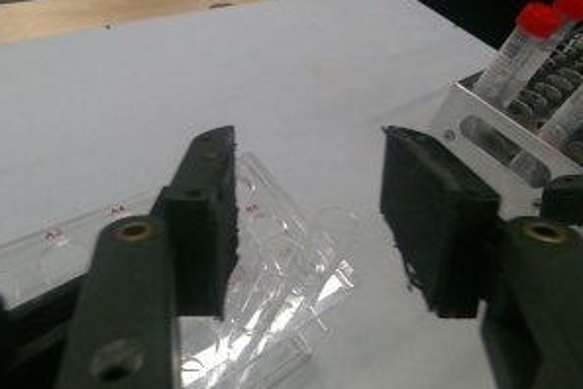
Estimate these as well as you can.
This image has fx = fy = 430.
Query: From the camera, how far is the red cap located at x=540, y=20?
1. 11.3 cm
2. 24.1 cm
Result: 2. 24.1 cm
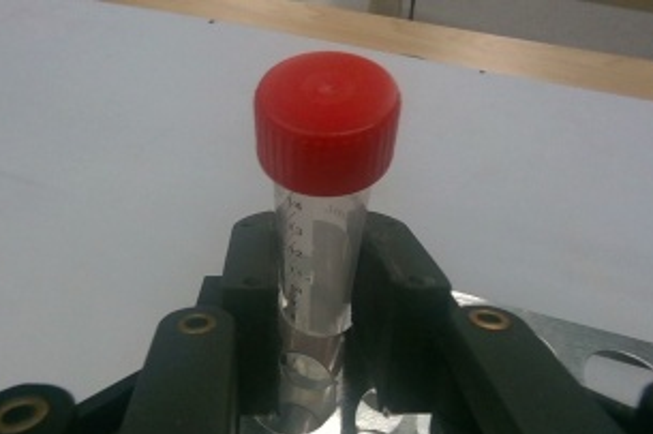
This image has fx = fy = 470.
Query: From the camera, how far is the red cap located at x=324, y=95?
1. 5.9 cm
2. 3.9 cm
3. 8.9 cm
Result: 1. 5.9 cm
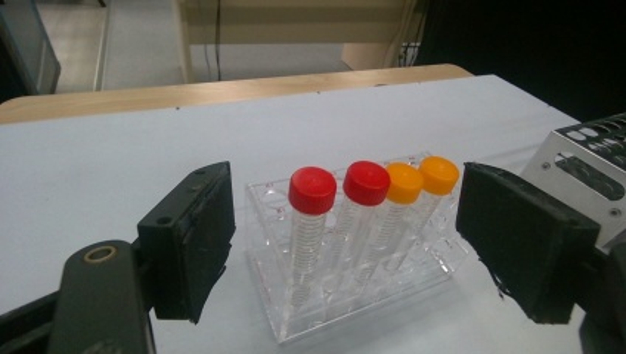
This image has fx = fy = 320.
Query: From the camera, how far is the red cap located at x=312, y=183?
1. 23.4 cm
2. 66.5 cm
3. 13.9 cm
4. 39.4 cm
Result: 3. 13.9 cm
